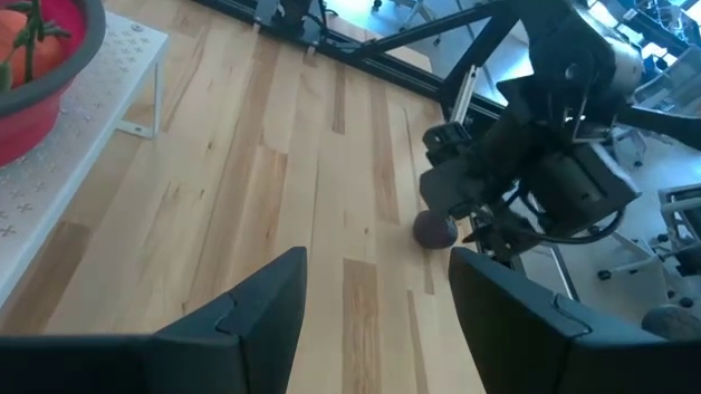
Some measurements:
the spot at (149,308) depth ... 33.0 cm
the spot at (262,353) distance from lens ... 6.6 cm
distance camera to the spot at (380,255) ... 48.4 cm
lens-to-spot at (572,18) distance ... 28.4 cm
Euclidean the spot at (651,286)–the spot at (380,255) ... 277.6 cm
which nearer the spot at (651,286) or the spot at (471,17) ... the spot at (471,17)
